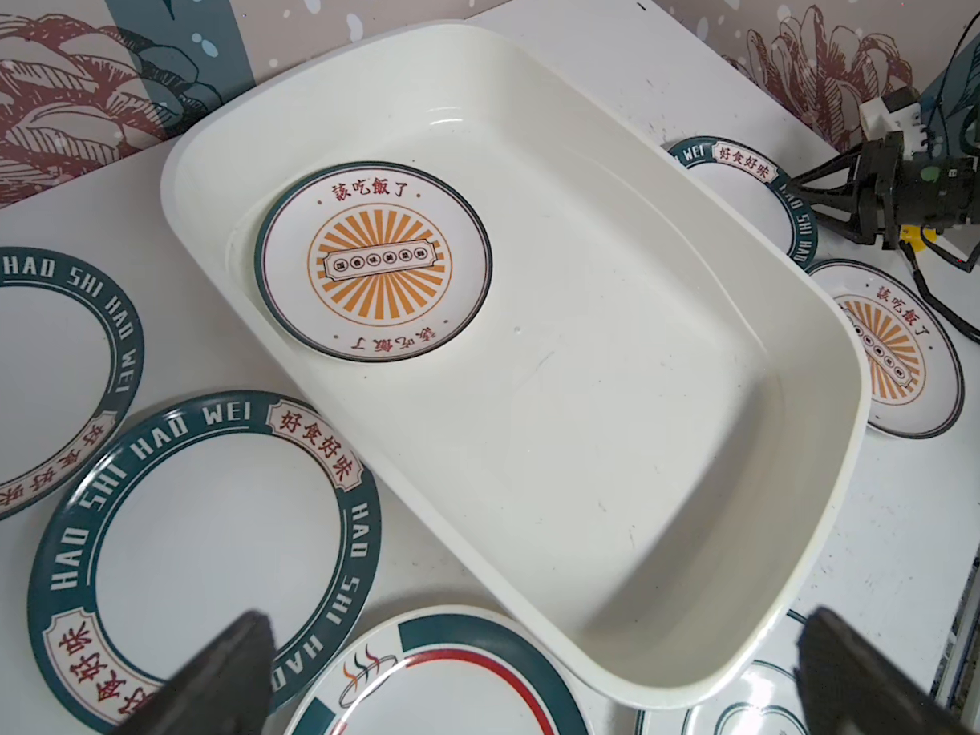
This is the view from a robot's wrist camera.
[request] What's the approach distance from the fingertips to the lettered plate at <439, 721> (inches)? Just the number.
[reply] 4.6
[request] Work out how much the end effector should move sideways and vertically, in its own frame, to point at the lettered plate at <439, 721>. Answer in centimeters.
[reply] 5.4 left and 24.1 down
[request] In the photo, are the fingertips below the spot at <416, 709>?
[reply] no
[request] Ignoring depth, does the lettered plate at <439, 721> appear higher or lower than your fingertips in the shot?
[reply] lower
